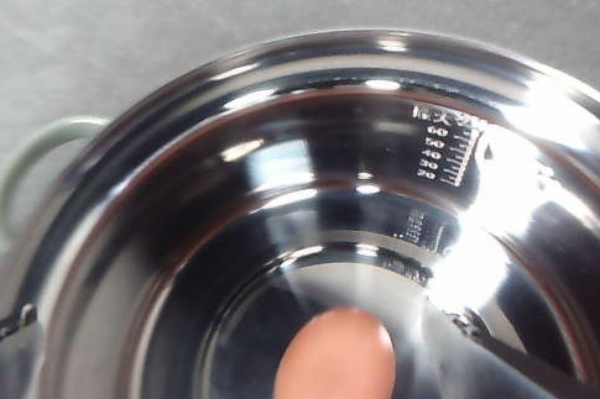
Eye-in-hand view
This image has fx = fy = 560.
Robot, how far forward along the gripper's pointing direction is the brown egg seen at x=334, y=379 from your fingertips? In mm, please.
52 mm.
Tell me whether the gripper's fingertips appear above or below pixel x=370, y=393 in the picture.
Above.
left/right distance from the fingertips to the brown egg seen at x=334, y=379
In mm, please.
Right by 35 mm.
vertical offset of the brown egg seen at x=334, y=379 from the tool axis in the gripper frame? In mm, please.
Down by 57 mm.
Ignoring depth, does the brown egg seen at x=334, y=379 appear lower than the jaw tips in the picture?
Yes.
